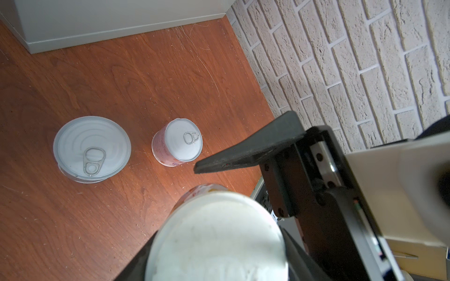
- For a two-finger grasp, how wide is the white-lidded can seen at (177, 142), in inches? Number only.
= 4
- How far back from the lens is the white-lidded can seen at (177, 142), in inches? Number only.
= 11
